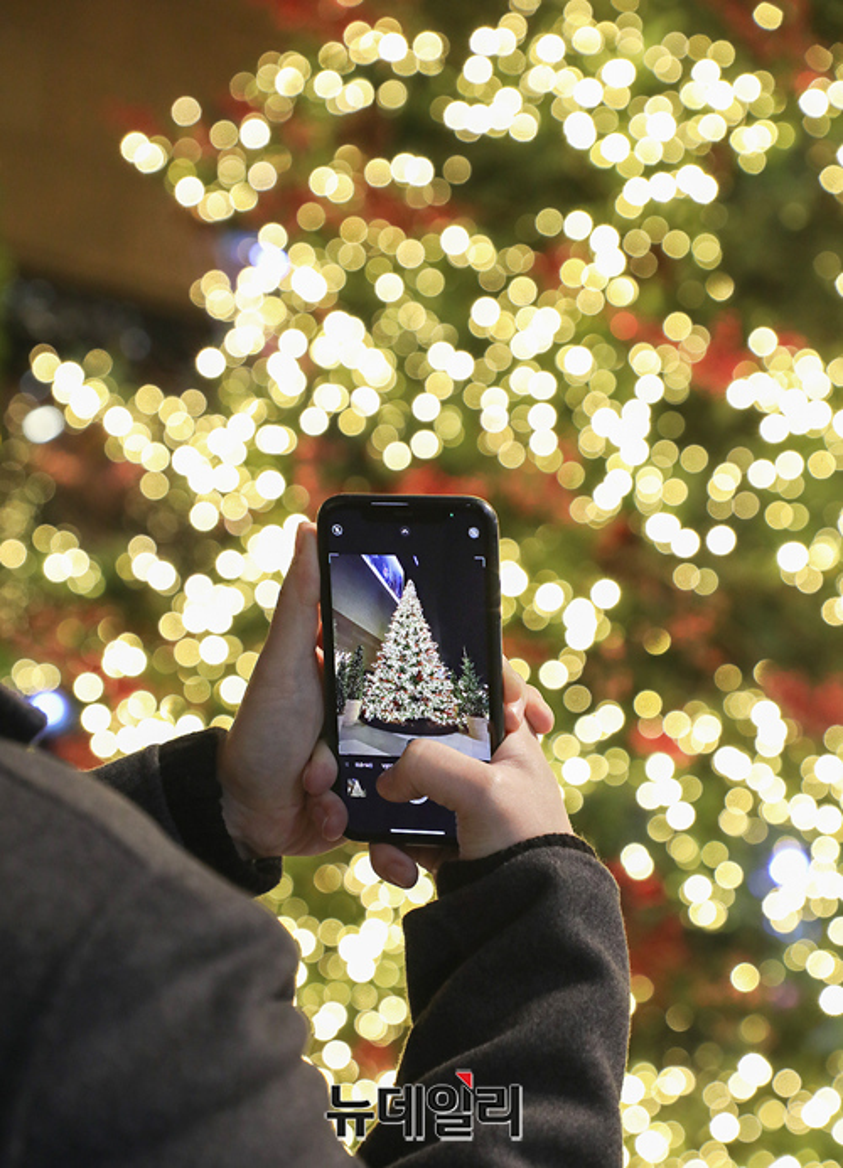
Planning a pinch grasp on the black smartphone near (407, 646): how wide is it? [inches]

2.9

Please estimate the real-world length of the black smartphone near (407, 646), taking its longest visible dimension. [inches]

5.7

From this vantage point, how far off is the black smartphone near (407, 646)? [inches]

24.3

